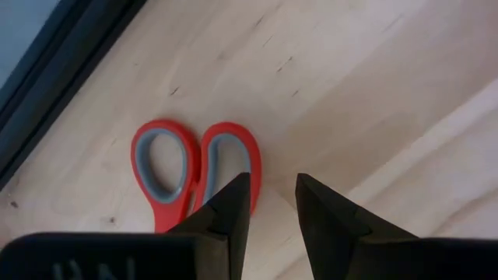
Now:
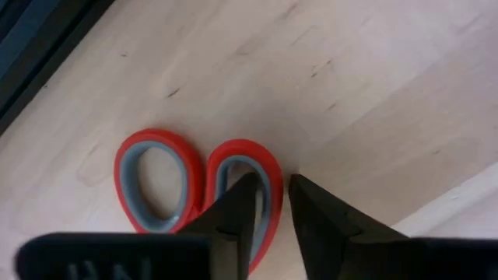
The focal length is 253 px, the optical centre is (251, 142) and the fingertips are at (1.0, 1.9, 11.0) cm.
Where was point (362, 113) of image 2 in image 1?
[319, 96]
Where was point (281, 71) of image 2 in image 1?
[255, 68]
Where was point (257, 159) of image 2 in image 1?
[239, 136]
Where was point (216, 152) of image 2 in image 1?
[208, 132]
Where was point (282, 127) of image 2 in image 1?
[258, 111]
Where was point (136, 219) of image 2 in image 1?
[150, 193]
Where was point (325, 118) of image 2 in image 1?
[292, 102]
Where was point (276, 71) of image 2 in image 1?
[251, 69]
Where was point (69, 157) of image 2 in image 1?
[97, 147]
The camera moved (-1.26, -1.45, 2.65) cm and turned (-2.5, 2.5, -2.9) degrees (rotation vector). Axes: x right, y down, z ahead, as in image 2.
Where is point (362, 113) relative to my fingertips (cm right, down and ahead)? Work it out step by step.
In image 1: (319, 96)
Lens distortion: small
Without the rotation = (319, 96) rotated by (2.5, -2.5, 2.9) degrees = (310, 88)
Parallax in x = 310 - 362 = -52 px
Pixels from centre = 310 - 251 = 59 px
Depth = (focal length · move right - pixels from centre · move ahead) / parallax = (253 · (-1.26) - 59 · 2.65) / (-52) = (-318.78 - 156.35) / (-52) = -475.13 / (-52) = 9.1 cm
Right of the camera = (x - centre x) · depth / focal length = (362 - 251) · 9.1 / 253 = 4.0 cm
Down from the camera = (y - centre y) · depth / focal length = (113 - 142) · 9.1 / 253 = -1.0 cm
From the fingertips = (right, down, depth) - fingertips = (4.0, -1.0, 9.1) - (1.0, 1.9, 11.0) = (3.0, -2.9, -1.9) cm
If I closed now, would that point be between the fingertips? no
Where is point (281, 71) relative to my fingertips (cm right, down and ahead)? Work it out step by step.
In image 1: (255, 68)
Lens distortion: small
Without the rotation = (255, 68) rotated by (2.5, -2.5, 2.9) degrees = (248, 56)
Parallax in x = 248 - 281 = -33 px
Pixels from centre = 248 - 251 = -3 px
Depth = (focal length · move right - pixels from centre · move ahead) / parallax = (253 · (-1.26) - (-3) · 2.65) / (-33) = (-318.78 - (-7.95)) / (-33) = -310.83 / (-33) = 9.4 cm
Right of the camera = (x - centre x) · depth / focal length = (281 - 251) · 9.4 / 253 = 1.1 cm
Down from the camera = (y - centre y) · depth / focal length = (71 - 142) · 9.4 / 253 = -2.6 cm
From the fingertips = (right, down, depth) - fingertips = (1.1, -2.6, 9.4) - (1.0, 1.9, 11.0) = (0.1, -4.5, -1.6) cm
If I closed now, would that point be between the fingertips? no
